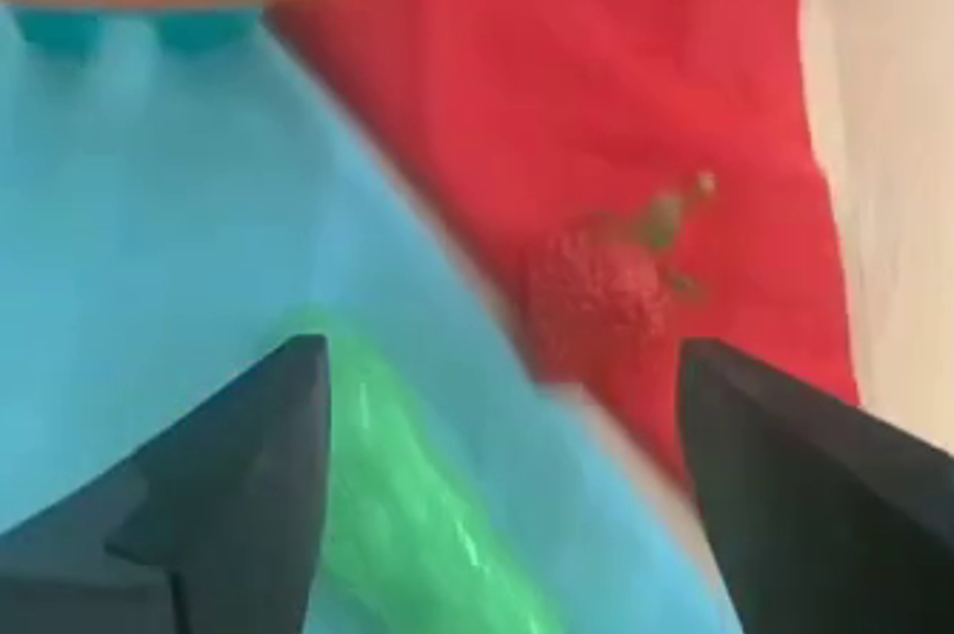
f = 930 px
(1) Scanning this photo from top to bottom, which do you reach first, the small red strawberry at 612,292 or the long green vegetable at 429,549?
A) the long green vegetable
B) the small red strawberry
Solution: B) the small red strawberry
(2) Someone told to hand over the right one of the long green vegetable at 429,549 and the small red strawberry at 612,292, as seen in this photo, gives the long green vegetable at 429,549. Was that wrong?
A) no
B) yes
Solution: B) yes
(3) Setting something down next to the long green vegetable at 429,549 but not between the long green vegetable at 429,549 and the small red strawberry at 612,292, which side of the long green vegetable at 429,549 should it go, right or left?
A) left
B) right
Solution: A) left
